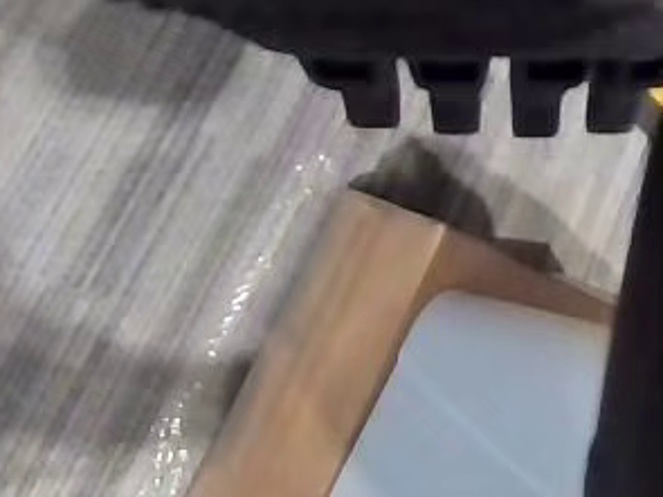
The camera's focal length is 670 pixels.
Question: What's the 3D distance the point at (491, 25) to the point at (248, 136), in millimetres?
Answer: Roughly 668mm.

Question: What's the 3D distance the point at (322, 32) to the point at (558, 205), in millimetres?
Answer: Roughly 970mm.

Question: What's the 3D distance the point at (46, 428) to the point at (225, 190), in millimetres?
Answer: Roughly 264mm.

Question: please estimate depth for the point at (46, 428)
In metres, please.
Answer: Looks like 0.716m.

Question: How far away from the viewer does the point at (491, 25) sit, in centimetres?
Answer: 7.2cm.

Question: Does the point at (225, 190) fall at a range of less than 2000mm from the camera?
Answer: Yep.

